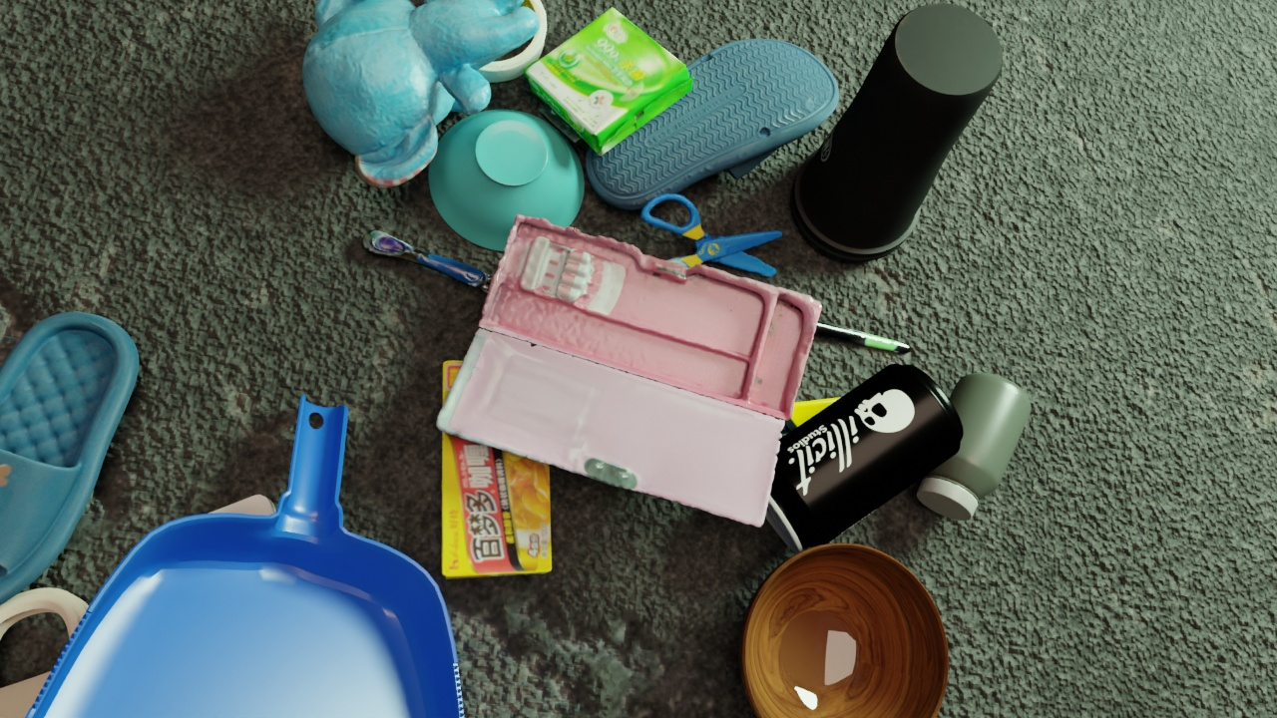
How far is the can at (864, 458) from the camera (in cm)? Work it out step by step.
Edge pixels: (767, 520), (946, 398)
Physical size across the view: about 15.7 cm
Size in pixels = sqrt((946 - 767)^2 + (520 - 398)^2) = 217 px
Focal length: about 920 px
Distance from the camera = focal length * physical size / size in pixels = 920 * 15.7 / 217 = 66.6 cm
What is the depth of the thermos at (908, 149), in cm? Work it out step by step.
Edge pixels: (970, 11), (824, 254)
Physical size across the view: about 21.0 cm
Size in pixels = sqrt((970 - 824)^2 + (254 - 11)^2) = 283 px
Distance from the camera = focal length * physical size / size in pixels = 920 * 21.0 / 283 = 68.3 cm
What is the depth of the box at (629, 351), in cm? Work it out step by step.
Edge pixels: (478, 322), (789, 414)
Physical size across the view: about 22.8 cm
Size in pixels = sqrt((789 - 478)^2 + (414 - 322)^2) = 324 px
Distance from the camera = focal length * physical size / size in pixels = 920 * 22.8 / 324 = 64.7 cm
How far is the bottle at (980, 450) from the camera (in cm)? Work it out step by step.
Edge pixels: (1004, 378), (940, 515)
Physical size across the view: about 11.7 cm
Size in pixels = sqrt((1004 - 940)^2 + (515 - 378)^2) = 151 px
Distance from the camera = focal length * physical size / size in pixels = 920 * 11.7 / 151 = 71.3 cm
